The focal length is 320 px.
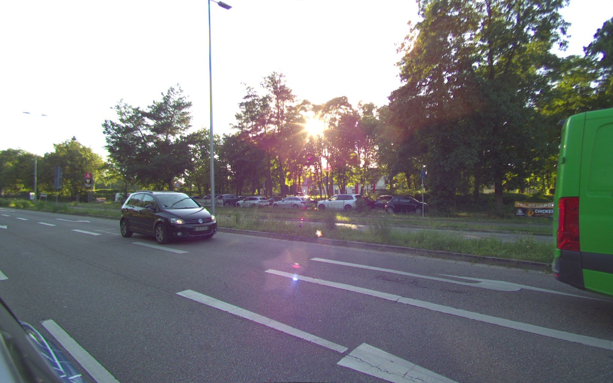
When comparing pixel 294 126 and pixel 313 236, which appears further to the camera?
pixel 294 126

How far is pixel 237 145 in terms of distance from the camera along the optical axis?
192ft

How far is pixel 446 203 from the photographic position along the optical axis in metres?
24.4

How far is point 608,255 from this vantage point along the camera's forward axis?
10.6ft

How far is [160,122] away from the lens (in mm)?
38885

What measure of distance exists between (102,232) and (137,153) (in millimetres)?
27497

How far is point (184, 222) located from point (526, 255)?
864cm

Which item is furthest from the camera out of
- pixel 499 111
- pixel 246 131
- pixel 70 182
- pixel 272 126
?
pixel 70 182

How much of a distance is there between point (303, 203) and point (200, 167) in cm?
3327

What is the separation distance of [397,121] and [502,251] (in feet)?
50.1

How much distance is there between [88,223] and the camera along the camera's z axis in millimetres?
17300

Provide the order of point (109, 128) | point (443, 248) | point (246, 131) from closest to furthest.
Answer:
1. point (443, 248)
2. point (109, 128)
3. point (246, 131)

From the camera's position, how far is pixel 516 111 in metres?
18.0

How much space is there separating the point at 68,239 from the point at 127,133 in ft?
101

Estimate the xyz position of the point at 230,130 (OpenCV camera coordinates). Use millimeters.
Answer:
(-12664, -10381, 57058)

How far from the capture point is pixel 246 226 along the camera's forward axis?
39.3 feet

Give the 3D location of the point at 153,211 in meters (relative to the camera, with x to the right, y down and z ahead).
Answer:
(-4.62, 0.63, 9.91)

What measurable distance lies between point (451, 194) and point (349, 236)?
726 inches

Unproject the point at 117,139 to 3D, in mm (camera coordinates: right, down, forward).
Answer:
(-21184, -5733, 36646)

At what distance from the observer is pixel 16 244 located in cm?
1014

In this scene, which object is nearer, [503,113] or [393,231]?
[393,231]

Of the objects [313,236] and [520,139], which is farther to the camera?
[520,139]

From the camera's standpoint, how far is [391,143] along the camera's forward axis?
34936mm
